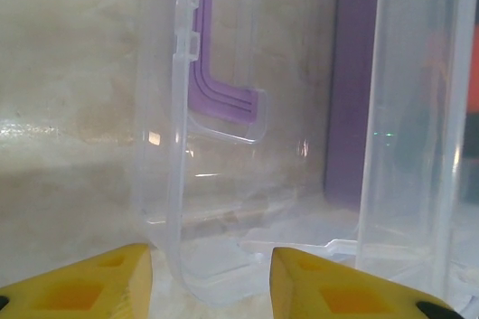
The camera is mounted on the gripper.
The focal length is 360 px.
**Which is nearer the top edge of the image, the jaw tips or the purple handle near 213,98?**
The purple handle near 213,98 is nearer the top of the image than the jaw tips.

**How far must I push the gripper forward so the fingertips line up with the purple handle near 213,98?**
0.116 metres in the pointing direction.

